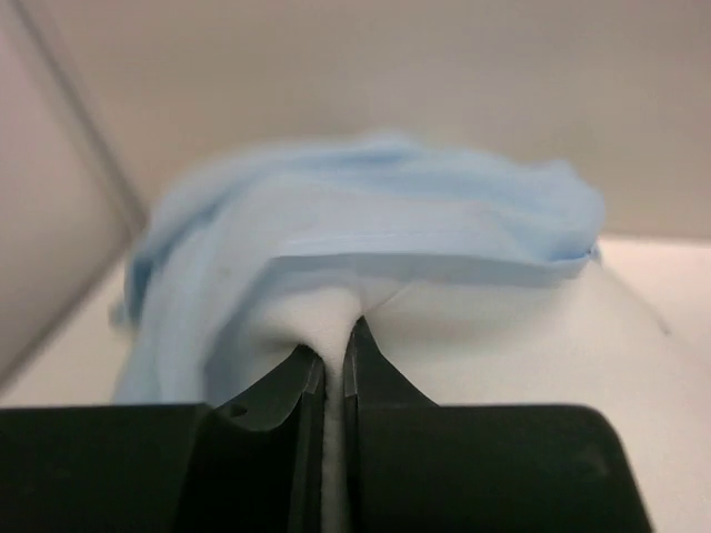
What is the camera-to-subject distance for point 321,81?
520 mm

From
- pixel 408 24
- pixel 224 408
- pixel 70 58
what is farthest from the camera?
pixel 70 58

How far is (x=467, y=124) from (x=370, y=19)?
154 millimetres

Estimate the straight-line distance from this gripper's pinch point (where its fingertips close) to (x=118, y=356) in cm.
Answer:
49.4

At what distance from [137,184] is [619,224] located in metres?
0.749

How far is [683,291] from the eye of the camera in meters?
0.449

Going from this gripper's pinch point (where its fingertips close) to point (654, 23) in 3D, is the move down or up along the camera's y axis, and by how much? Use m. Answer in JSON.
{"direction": "up", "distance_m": 0.233}

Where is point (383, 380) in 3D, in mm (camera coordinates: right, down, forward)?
(5, 23, 90)

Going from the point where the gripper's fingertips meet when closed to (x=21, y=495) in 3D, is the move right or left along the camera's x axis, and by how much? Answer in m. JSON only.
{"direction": "left", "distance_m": 0.018}

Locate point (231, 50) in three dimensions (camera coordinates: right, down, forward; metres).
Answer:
(-0.153, -0.266, 0.529)

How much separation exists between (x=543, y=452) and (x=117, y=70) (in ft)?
2.406

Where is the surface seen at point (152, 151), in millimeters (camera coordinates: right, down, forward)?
(-327, -188, 696)

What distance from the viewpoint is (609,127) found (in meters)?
0.449

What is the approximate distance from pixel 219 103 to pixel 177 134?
0.108 meters

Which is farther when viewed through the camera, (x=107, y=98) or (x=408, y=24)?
(x=107, y=98)

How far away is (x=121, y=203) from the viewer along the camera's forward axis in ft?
2.544

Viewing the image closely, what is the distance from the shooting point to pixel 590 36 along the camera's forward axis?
39.9 centimetres

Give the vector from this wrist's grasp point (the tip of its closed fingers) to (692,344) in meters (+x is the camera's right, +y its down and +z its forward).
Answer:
(0.317, 0.051, 0.255)

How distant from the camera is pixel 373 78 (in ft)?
1.630

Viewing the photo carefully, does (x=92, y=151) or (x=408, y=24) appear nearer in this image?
(x=408, y=24)

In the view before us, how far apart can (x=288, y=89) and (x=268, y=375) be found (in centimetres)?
51.4

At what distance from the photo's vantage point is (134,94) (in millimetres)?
628

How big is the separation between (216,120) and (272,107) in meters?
0.099

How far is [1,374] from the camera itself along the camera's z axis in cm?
60.4

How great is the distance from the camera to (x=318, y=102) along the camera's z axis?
54.1 cm

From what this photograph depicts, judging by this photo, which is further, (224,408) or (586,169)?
(586,169)

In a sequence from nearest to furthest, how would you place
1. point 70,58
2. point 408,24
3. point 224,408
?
point 224,408 < point 408,24 < point 70,58
